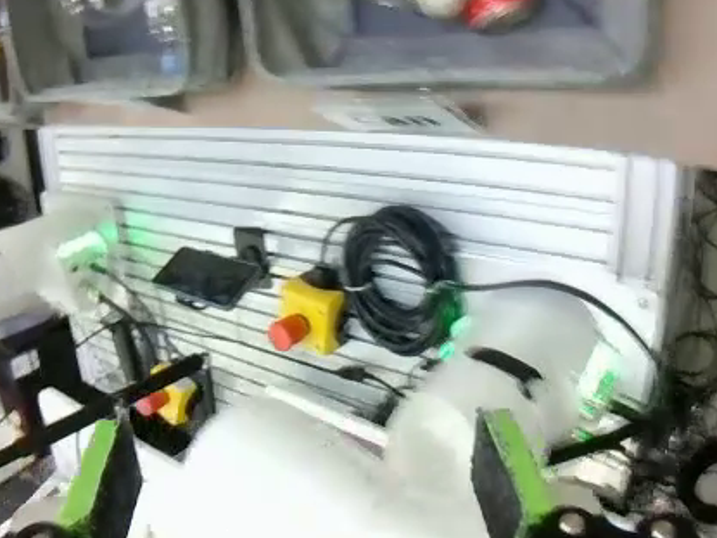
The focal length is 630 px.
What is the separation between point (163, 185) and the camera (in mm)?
901

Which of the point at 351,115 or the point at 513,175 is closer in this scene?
the point at 351,115

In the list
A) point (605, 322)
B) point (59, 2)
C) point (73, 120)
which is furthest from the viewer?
point (73, 120)

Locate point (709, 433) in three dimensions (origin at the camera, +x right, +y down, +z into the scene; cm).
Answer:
(81.7, 37.1, 125.0)

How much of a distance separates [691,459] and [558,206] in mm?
1034

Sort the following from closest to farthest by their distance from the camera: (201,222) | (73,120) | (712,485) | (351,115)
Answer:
(351,115) < (73,120) < (201,222) < (712,485)

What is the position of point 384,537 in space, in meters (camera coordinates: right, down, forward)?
(0.017, 0.145, 0.319)

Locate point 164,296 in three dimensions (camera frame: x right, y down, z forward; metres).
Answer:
(-0.311, 0.045, 0.974)

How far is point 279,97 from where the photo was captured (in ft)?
1.80

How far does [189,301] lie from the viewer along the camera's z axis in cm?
75.6

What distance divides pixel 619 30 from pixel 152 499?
99.6 centimetres

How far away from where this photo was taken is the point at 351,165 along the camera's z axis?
707 mm

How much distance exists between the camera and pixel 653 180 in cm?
52.7

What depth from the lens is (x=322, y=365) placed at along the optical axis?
82.1cm

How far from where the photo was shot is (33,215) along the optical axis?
2113 millimetres

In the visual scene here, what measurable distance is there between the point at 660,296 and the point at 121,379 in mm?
908

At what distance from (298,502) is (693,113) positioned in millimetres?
350

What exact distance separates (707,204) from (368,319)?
852 millimetres

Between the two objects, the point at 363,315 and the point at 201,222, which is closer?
the point at 363,315

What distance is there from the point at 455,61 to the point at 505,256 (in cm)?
25.3

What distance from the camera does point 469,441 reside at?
40.3 centimetres

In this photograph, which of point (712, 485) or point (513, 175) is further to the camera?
point (712, 485)

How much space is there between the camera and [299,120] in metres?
0.55
